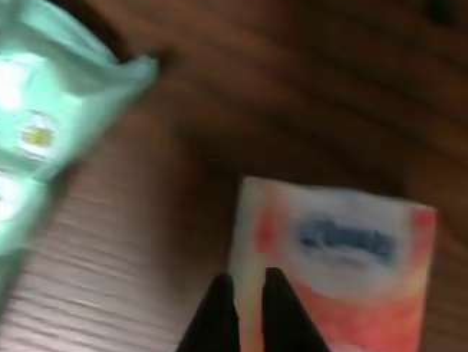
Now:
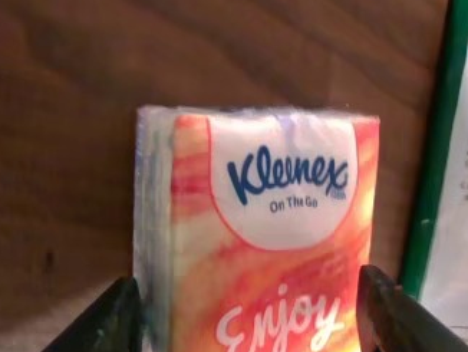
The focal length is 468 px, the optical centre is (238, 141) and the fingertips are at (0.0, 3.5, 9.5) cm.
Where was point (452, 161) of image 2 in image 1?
out of view
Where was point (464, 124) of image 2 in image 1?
out of view
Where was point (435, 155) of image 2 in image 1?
out of view
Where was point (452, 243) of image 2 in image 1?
out of view
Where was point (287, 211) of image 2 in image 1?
[342, 269]
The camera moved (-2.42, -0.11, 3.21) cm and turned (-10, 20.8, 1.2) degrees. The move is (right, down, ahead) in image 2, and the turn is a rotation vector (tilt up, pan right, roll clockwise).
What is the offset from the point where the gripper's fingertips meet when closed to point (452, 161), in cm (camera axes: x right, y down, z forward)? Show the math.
In image 1: out of view, so can't triangulate
Depth by eye ≈ 14.8 cm
Right of the camera = (x - centre x) * depth / focal length = (452 - 238) * 14.8 / 468 = 6.8 cm
Down from the camera = (y - centre y) * depth / focal length = (161 - 141) * 14.8 / 468 = 0.6 cm
From the fingertips = (right, down, depth) - fingertips = (6.8, 0.6, 14.8) - (0.0, 3.5, 9.5) = (6.8, -2.9, 5.3) cm
Between the fingers? no
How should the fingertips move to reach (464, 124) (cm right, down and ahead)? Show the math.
In image 1: out of view, so can't triangulate
Depth by eye ≈ 14.8 cm
Right of the camera = (x - centre x) * depth / focal length = (464 - 238) * 14.8 / 468 = 7.1 cm
Down from the camera = (y - centre y) * depth / focal length = (124 - 141) * 14.8 / 468 = -0.5 cm
From the fingertips = (right, down, depth) - fingertips = (7.1, -0.5, 14.8) - (0.0, 3.5, 9.5) = (7.1, -4.0, 5.3) cm
Between the fingers? no
